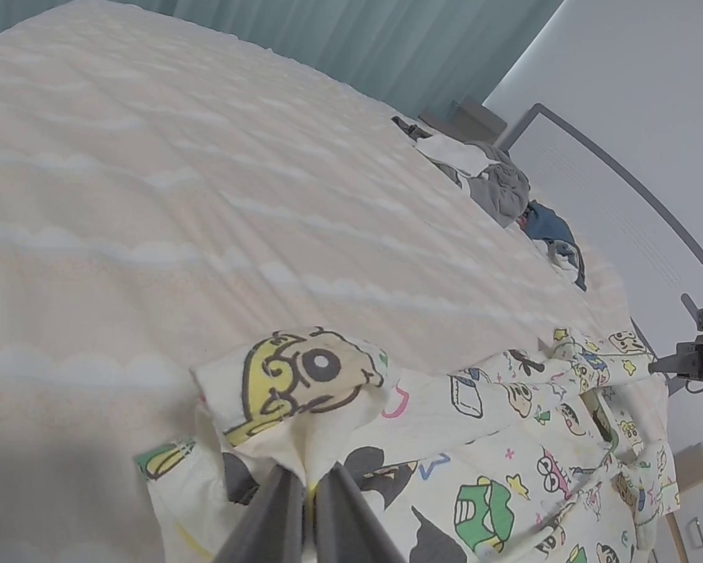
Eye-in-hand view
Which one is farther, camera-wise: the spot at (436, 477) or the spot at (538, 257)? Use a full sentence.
Of the two, the spot at (436, 477) and the spot at (538, 257), the farther is the spot at (538, 257).
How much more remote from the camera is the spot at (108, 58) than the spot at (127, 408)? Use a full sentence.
Behind the spot at (127, 408), at a greater camera distance, sits the spot at (108, 58), by 8 in.
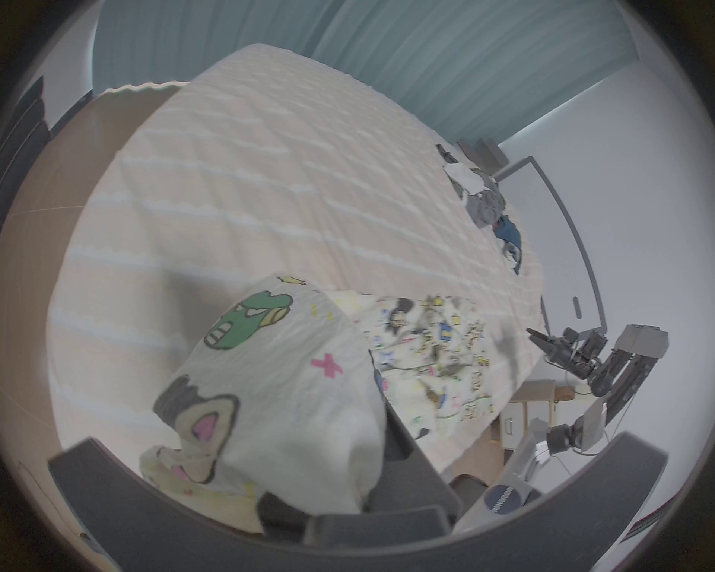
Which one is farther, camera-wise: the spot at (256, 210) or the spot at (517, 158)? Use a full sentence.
Of the two, the spot at (256, 210) and the spot at (517, 158), the farther is the spot at (517, 158).
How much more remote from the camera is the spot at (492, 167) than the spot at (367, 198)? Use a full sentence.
Behind the spot at (367, 198), at a greater camera distance, sits the spot at (492, 167), by 41 in.
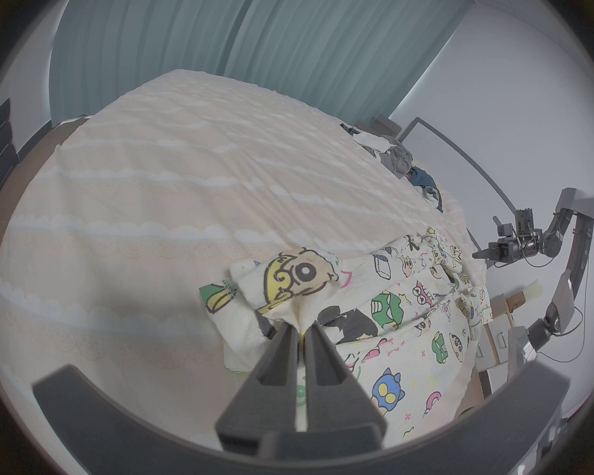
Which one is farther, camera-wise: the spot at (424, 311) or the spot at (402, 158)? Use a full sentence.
Of the two, the spot at (424, 311) and the spot at (402, 158), the farther is the spot at (402, 158).
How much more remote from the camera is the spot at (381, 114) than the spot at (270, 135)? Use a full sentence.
Behind the spot at (270, 135), at a greater camera distance, sits the spot at (381, 114), by 47 in.
